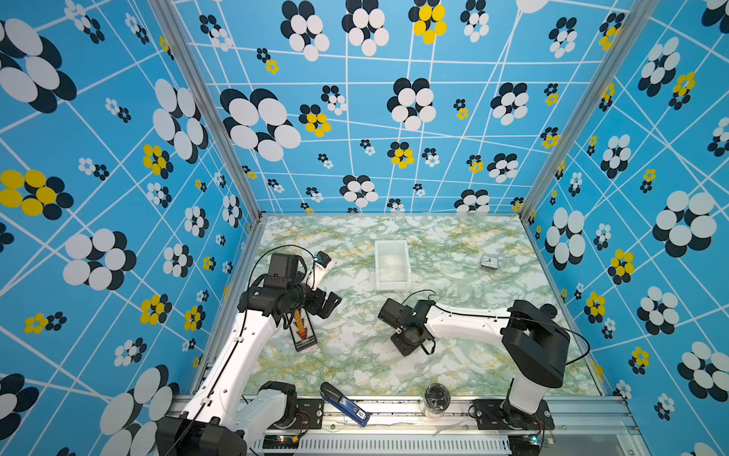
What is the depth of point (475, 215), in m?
1.238
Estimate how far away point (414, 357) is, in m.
0.848
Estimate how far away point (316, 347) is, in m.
0.869
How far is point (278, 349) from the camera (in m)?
0.865
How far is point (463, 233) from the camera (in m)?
1.162
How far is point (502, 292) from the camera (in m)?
0.984
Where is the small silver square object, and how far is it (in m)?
(489, 261), 1.042 m
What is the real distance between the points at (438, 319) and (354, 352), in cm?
37.8
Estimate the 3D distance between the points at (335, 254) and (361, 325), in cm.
30.9
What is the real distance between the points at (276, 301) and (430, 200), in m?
0.865
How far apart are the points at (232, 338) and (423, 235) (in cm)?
83.9
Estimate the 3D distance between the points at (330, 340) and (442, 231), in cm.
62.4
